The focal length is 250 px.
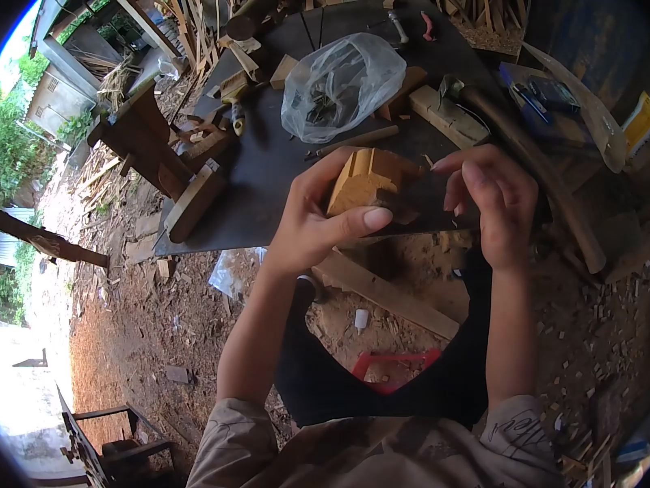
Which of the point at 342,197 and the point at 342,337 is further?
the point at 342,337

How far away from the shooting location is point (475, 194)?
0.483ft

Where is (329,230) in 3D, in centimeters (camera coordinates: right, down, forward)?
(0.3, -1.0, 18.6)

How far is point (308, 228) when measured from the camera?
0.205 metres

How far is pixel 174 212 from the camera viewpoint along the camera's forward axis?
0.315 m

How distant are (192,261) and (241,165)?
4.191 ft

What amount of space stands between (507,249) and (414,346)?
92.0cm

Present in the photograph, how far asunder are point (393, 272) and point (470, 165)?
0.873 meters

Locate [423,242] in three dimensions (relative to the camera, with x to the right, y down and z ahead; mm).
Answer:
(410, -7, 986)

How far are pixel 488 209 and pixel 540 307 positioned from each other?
105.8 cm

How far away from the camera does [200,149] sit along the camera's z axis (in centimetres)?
33.8

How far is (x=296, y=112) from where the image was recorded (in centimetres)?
29.8

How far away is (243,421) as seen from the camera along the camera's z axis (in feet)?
0.788

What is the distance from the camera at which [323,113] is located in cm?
32.5

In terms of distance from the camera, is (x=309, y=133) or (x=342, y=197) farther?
(x=309, y=133)

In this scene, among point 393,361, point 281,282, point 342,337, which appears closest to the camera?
point 281,282

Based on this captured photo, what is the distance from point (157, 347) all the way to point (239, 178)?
5.431 feet

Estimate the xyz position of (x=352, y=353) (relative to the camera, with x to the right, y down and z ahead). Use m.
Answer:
(0.116, 0.477, 1.019)

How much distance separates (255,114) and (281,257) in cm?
27.8

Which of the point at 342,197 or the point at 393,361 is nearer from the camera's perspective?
the point at 342,197

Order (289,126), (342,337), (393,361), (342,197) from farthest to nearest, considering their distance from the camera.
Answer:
1. (342,337)
2. (393,361)
3. (289,126)
4. (342,197)

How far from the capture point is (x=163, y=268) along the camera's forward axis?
1.434 metres

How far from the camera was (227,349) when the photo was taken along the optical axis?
0.280 metres
